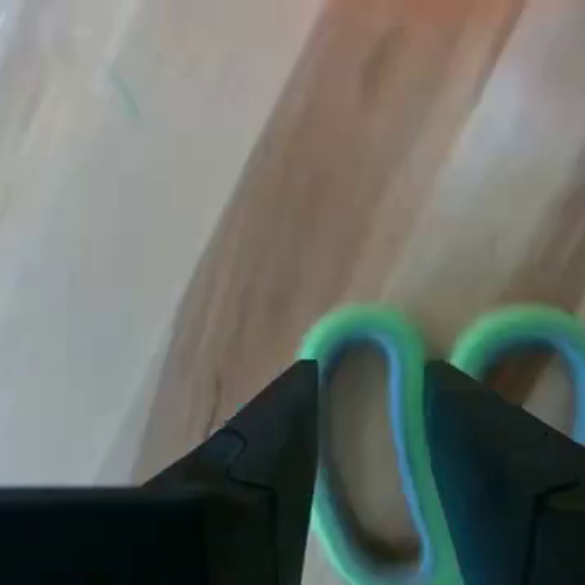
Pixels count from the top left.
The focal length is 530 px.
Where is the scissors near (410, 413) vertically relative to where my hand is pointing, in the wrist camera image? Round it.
0.01m down

